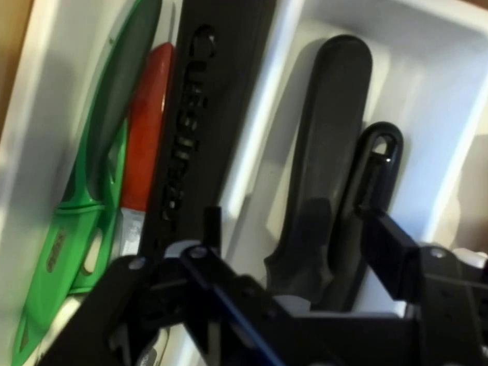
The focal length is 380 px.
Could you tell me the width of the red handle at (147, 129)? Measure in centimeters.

approximately 1.7 cm

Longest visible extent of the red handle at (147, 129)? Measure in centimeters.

approximately 8.3 cm

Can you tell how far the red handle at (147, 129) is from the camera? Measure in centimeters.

approximately 19.5 cm

